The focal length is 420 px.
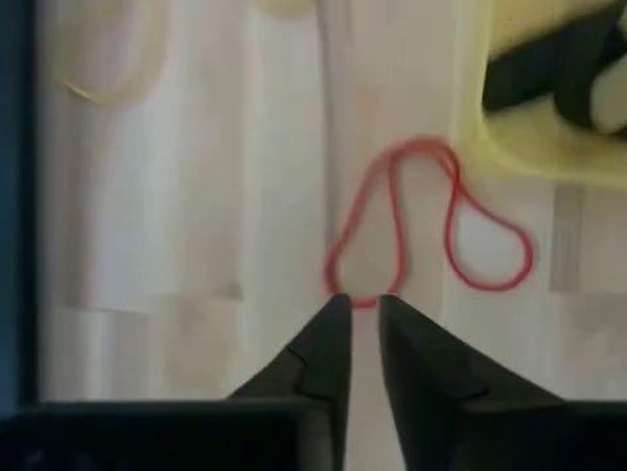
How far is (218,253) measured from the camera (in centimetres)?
19.1

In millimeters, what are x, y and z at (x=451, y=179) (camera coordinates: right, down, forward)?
(58, -23, 176)

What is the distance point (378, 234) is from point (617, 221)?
0.10 metres

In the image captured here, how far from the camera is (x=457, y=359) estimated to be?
0.228 ft

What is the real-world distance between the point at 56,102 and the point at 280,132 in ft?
0.35

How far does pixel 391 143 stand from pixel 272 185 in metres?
0.05

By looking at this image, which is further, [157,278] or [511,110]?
[157,278]

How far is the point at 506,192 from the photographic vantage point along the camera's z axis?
0.17m

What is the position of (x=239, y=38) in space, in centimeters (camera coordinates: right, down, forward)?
(-3.2, -8.6, 18.7)

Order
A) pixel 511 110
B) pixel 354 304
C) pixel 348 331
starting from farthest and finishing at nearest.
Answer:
pixel 354 304, pixel 511 110, pixel 348 331

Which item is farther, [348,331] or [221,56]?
[221,56]

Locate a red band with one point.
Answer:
[400,225]

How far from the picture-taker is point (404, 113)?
17.8 centimetres

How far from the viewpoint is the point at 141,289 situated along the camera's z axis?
0.20 meters

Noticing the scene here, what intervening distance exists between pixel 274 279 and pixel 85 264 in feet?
0.30

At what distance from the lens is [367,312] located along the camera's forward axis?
18.3cm

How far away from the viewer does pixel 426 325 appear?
0.09 metres

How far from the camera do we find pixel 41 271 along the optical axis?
202mm
